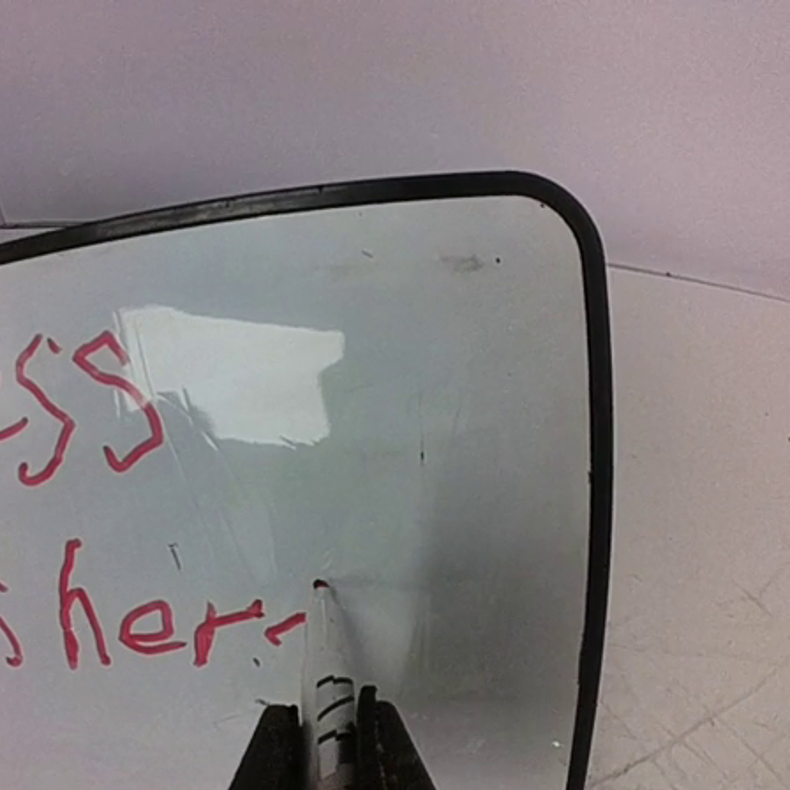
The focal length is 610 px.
Query: Measure how far the white marker seen at (334, 678) sits above or below the gripper's centerline in the wrist view. No need to be exact. Don't use digits.
Result: five millimetres up
Query: If the end effector travels 20 millimetres straight along where it's pointed, does it stop short of the white marker seen at (334, 678)?
Result: no
